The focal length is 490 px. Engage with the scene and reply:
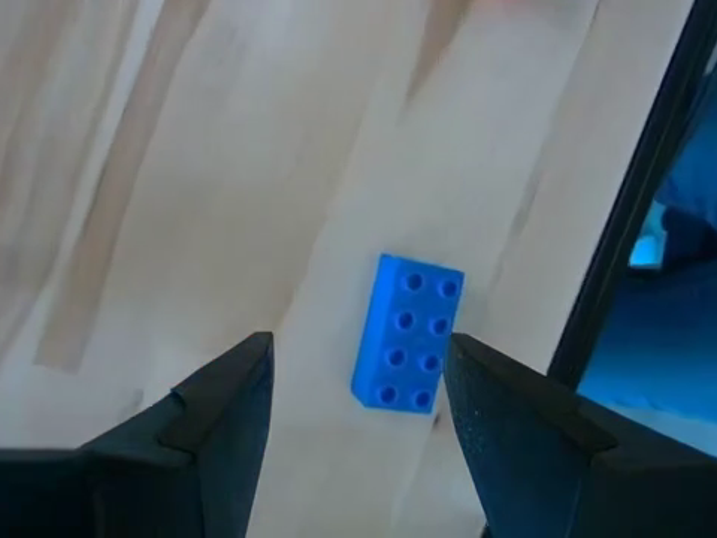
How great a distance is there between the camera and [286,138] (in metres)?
0.200

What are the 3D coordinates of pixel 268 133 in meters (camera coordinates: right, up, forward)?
(-0.037, 0.056, 0.197)

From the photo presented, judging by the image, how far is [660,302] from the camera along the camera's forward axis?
0.589 meters

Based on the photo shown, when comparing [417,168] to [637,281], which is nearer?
[417,168]

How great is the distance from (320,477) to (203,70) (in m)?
0.184

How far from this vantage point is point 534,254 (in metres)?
0.246

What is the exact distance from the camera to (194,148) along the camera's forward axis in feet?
0.619

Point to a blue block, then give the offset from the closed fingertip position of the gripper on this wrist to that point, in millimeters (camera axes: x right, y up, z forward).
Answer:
[407,332], offset (18, -7, 96)

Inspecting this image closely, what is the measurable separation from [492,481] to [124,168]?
16.7 centimetres

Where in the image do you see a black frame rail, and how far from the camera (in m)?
[619, 224], 0.259 m

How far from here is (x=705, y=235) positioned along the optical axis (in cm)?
61.0

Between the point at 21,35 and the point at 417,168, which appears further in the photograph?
the point at 417,168

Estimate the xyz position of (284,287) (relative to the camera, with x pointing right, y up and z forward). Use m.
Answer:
(-0.032, -0.008, 0.207)

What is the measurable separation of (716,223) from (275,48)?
585 mm

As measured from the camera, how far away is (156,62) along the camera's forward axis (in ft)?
0.591

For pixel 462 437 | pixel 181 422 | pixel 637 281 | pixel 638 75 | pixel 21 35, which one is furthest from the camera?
pixel 637 281

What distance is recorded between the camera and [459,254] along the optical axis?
0.233 m

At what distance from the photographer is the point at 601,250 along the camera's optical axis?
258 mm

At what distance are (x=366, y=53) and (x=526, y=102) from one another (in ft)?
0.267
